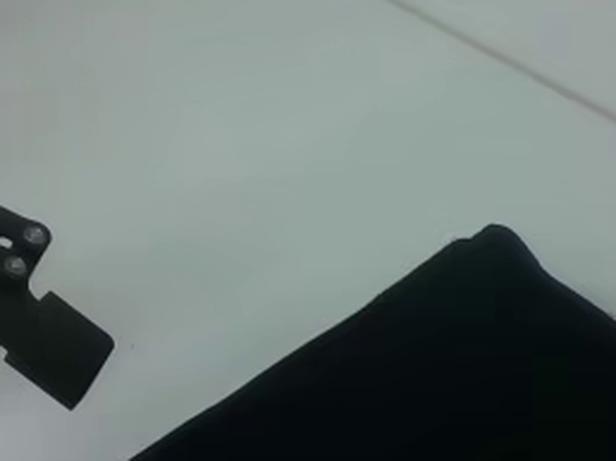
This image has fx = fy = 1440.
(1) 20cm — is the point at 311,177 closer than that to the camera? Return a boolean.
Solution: False
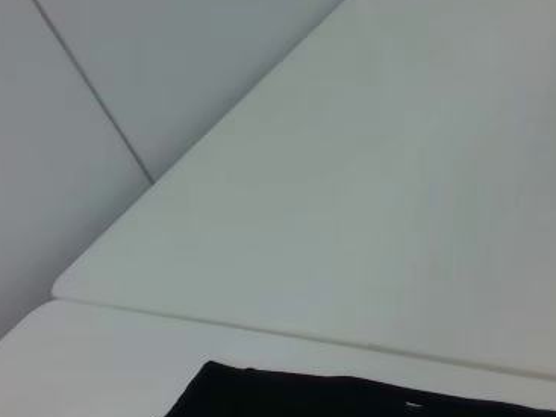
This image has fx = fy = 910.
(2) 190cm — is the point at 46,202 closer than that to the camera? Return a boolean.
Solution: True
